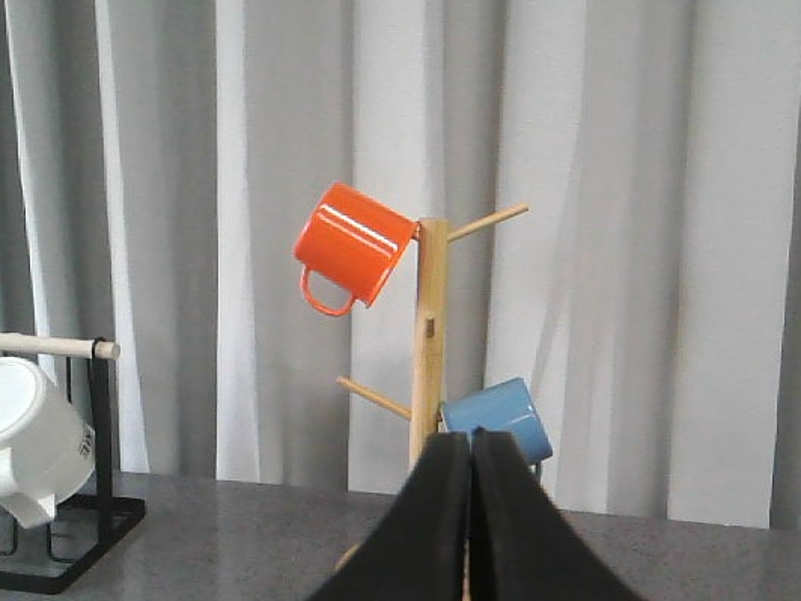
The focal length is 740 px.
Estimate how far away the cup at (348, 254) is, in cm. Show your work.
Physical size ≈ 6.6 cm
Opposite edges: (304, 227), (386, 278)
Size in the image = √((386 - 304)² + (278 - 227)²) = 97 px
Distance = focal length × physical size / size in the image = 740 × 6.6 / 97 = 50.4 cm
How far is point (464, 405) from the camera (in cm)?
55.1
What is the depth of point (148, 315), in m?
0.724
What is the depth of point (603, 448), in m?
0.711
